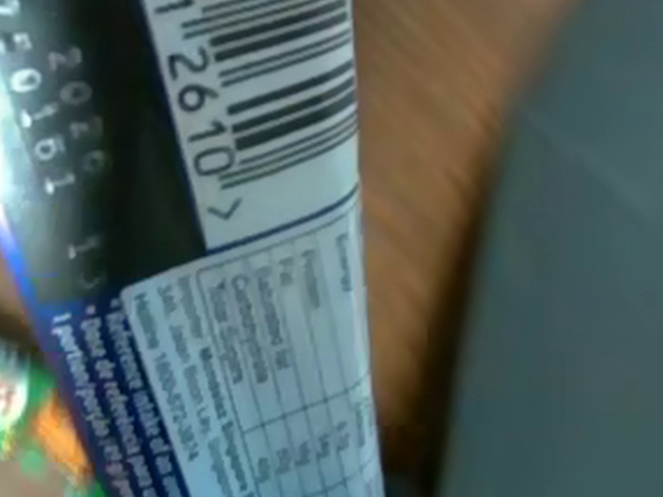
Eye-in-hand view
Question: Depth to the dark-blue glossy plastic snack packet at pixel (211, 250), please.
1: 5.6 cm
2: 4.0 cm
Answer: 1

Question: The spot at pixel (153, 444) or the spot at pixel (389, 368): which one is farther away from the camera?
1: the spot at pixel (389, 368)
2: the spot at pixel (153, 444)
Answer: 1

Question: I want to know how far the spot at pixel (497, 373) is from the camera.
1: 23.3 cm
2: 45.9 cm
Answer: 1

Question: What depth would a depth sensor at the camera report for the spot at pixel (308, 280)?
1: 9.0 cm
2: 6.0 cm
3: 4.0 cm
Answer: 2

